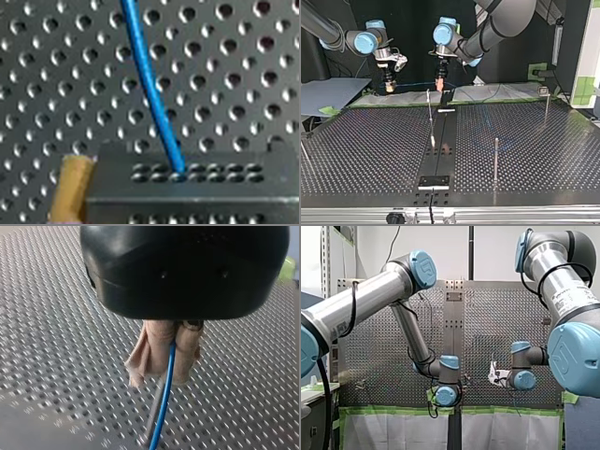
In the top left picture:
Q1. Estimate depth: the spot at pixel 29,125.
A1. 389 millimetres, roughly.

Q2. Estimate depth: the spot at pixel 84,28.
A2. 352 millimetres, roughly.

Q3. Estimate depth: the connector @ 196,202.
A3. 112 millimetres, roughly.

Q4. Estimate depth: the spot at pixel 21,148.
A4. 403 millimetres, roughly.

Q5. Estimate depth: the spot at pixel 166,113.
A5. 364 millimetres, roughly.

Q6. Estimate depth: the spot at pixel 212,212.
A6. 112 millimetres, roughly.

